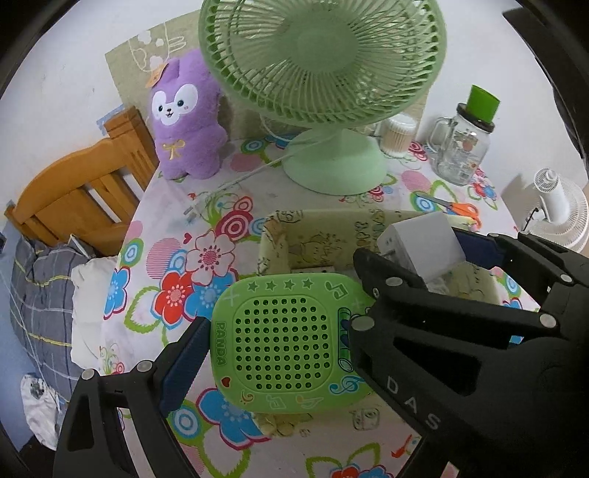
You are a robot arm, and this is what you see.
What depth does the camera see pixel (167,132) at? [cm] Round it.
27 cm
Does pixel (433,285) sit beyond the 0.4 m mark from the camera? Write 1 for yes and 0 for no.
0
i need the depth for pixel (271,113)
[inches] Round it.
8 in
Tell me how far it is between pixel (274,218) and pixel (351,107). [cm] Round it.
13 cm
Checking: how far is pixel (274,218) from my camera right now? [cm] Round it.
17 cm
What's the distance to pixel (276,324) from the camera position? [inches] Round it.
4 in
